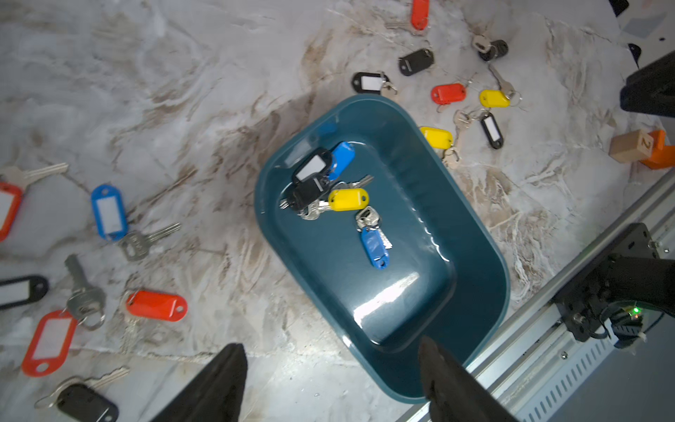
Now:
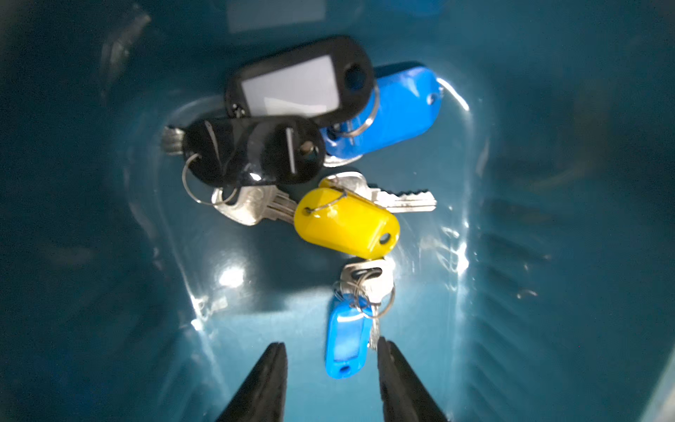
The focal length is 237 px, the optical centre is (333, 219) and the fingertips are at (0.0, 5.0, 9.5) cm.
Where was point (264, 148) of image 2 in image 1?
[310, 187]
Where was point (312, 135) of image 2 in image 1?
[321, 176]
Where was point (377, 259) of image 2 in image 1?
[365, 207]
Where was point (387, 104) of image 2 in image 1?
[338, 157]
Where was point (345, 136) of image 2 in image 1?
[330, 172]
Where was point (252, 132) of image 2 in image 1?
[304, 185]
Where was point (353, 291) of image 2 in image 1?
[364, 224]
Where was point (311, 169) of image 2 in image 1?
[325, 187]
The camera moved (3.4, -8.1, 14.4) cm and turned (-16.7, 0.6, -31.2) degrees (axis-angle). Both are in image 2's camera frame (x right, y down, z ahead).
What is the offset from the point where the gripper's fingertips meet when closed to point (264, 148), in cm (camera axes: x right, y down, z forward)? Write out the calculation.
In image 1: (310, 187)
Lens distortion: small
Corrected for the turn = (310, 187) rotated by (16.7, -0.6, 31.2) degrees = (347, 106)
Shift in x = 347 − 264 = 83 px
Pixels from centre = 347 − 333 = 14 px
Depth = (focal length × move right − pixels from centre × move ahead) ÷ shift = (237 × 3.4 − 14 × 14.4) ÷ 83 = (805.8 − 201.6) ÷ 83 = 604.2 ÷ 83 = 7.3 cm
Right of the camera ≈ -2.1 cm
Down from the camera ≈ -2.0 cm
Offset = (right, down, depth) − fingertips = (-2.1, -2.0, 7.3) − (0.0, 5.0, 9.5) = (-2.1, -7.0, -2.2) cm
Between the fingers? no
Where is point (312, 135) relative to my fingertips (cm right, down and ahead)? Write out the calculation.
In image 1: (321, 176)
Lens distortion: small, but non-square pixels can throw off triangulation
Estimated depth ≈ 7.8 cm
Right of the camera ≈ -0.7 cm
Down from the camera ≈ -2.6 cm
Offset = (right, down, depth) − fingertips = (-0.7, -2.6, 7.8) − (0.0, 5.0, 9.5) = (-0.7, -7.6, -1.7) cm
Between the fingers? no
